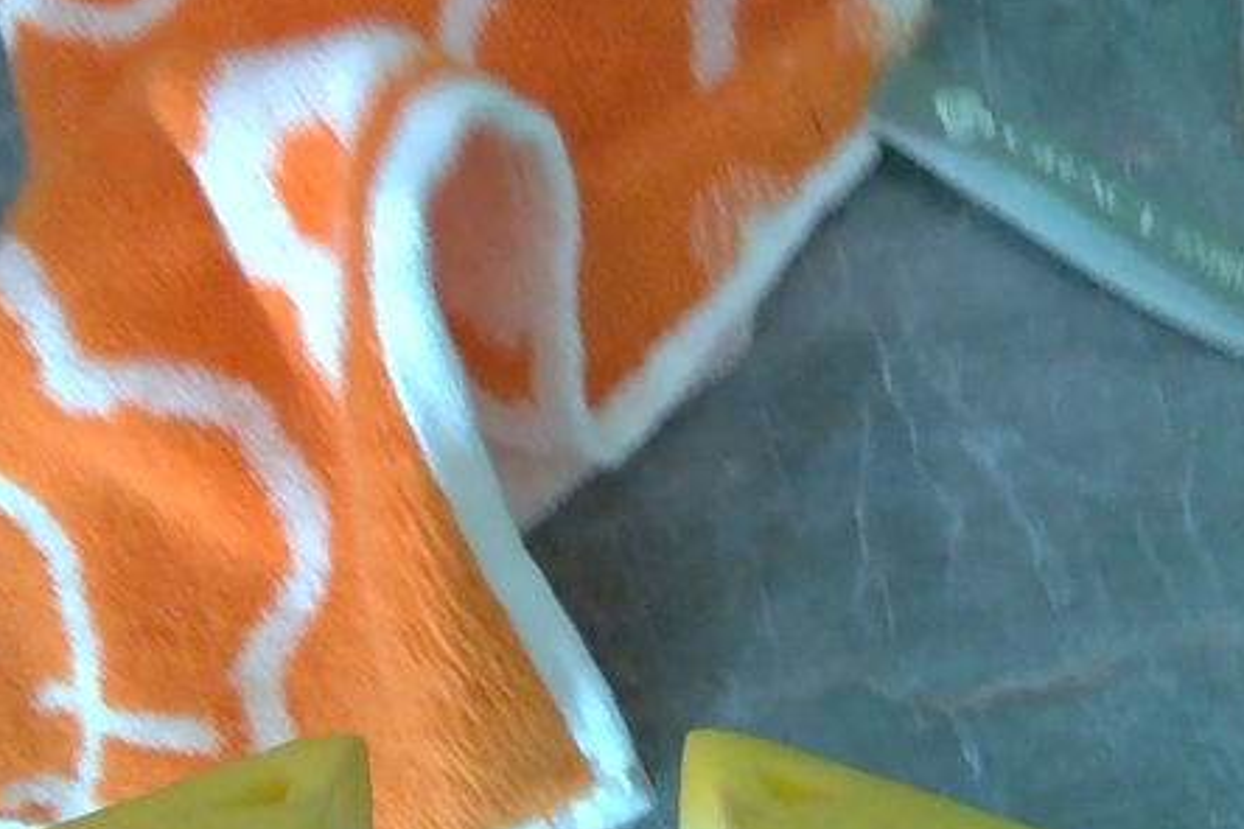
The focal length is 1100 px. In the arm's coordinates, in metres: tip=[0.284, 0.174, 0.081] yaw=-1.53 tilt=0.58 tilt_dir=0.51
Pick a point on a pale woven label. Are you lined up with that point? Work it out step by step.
Pale woven label: pixel (1113, 214)
Where the gripper would land: (657, 644)
Offset right in the image ~ 0.060 m
Offset up in the image ~ 0.059 m
Image right, in the arm's axes = (cos(yaw), sin(yaw)) = (cos(-1.53), sin(-1.53)) = (0.041, -0.999)
Image up, in the arm's axes = (-sin(yaw), cos(yaw)) = (0.999, 0.041)
Move = offset right * image right + offset up * image up = 0.060 * (0.041, -0.999) + 0.059 * (0.999, 0.041) = (0.061, -0.058) m
Target = tip + move = (0.284, 0.174) + (0.061, -0.058) = (0.345, 0.116) m
Length of the move = sqrt(0.061**2 + (-0.058)**2) = 0.084 m
Lined up (within 0.02 m)? 0.084 >= 0.02, so no
